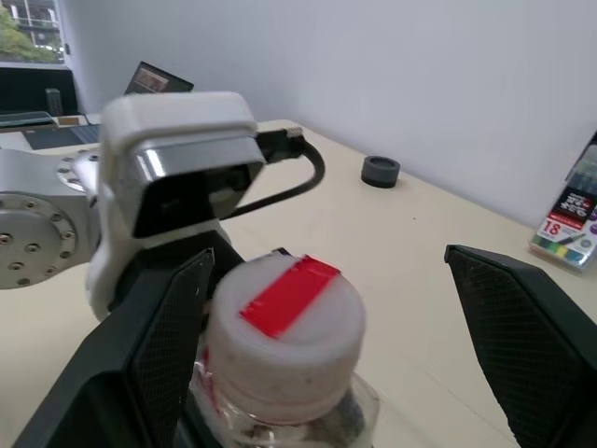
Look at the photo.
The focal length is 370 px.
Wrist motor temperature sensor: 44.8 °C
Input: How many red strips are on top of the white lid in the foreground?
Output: There is one red strip on top of the white lid.
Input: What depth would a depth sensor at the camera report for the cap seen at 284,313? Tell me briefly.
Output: It's roughly 9.1 cm from the lens.
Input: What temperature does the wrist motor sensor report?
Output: The wrist motor sensor reports a temperature of 44.8 °C.
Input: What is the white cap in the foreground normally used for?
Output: Closing a bottle or container.
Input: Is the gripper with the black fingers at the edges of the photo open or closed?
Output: It is open.
